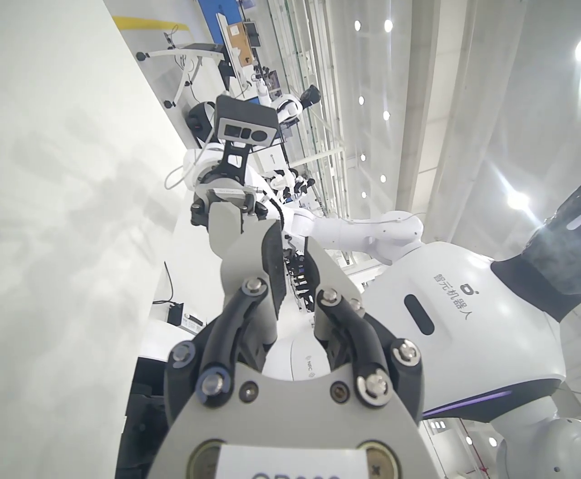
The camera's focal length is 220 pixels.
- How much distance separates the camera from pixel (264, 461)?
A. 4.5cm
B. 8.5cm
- A.
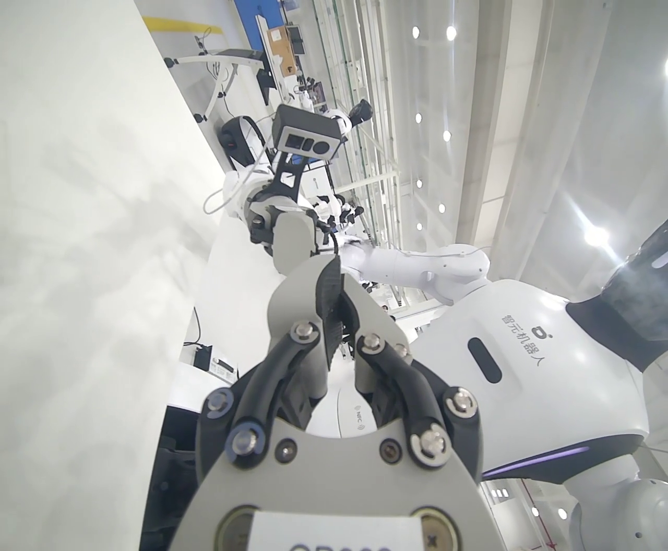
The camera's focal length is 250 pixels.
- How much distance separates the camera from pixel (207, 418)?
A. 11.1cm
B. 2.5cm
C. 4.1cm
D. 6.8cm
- D.
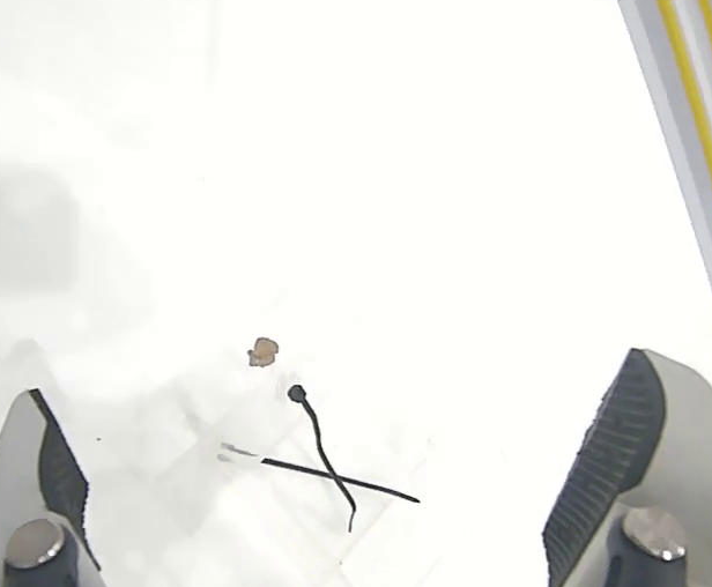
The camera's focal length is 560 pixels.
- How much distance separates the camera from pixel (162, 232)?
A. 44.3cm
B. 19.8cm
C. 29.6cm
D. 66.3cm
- B.
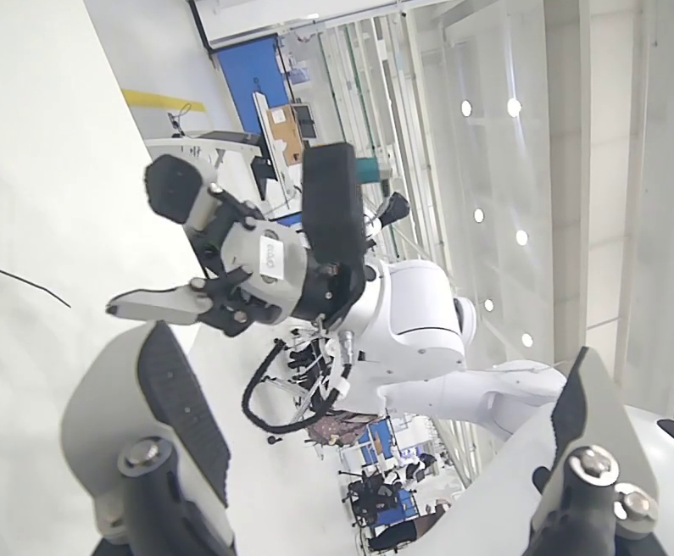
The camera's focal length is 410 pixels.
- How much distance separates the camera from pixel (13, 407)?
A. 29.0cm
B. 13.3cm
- A.
